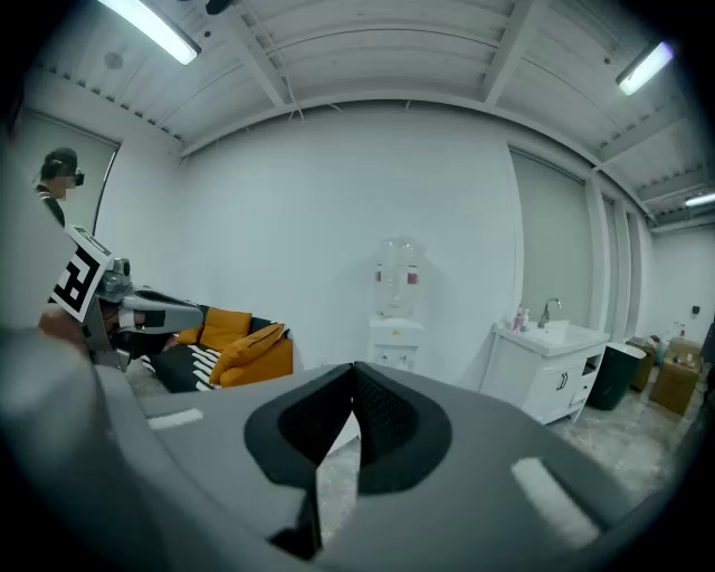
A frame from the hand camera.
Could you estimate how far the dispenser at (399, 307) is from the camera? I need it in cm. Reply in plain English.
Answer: Somewhere near 99.8 centimetres.
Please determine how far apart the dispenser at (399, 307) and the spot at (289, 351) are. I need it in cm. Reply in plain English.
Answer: It comes to 103.2 centimetres.
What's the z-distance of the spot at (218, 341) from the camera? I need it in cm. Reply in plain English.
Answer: Around 129.2 centimetres.
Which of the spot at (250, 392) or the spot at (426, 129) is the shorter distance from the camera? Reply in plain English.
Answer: It's the spot at (250, 392).
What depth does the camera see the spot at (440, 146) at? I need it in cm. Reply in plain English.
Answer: 117.6 centimetres.
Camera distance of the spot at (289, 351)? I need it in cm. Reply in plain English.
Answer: It's about 137.1 centimetres away.
